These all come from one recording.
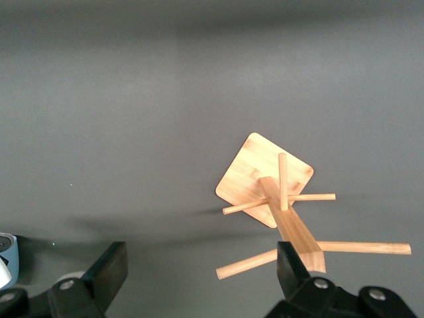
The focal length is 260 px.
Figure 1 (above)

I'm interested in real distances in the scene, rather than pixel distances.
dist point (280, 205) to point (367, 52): 15.6 in.
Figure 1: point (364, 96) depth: 20.9 in.
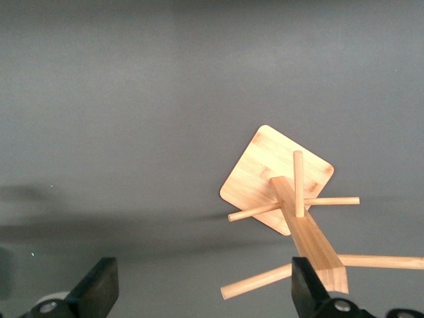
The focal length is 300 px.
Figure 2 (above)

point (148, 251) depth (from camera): 23.5 in.
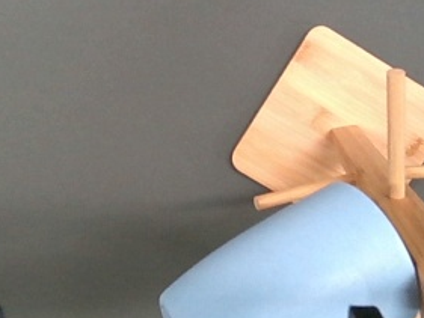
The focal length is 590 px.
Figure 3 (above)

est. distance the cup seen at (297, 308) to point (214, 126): 13.0 in.
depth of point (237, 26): 21.7 in.
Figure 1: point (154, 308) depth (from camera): 24.3 in.
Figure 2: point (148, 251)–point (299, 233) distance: 15.3 in.
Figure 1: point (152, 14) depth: 21.1 in.
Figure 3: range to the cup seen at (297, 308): 10.3 in.
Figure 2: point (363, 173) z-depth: 21.4 in.
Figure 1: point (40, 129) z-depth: 22.9 in.
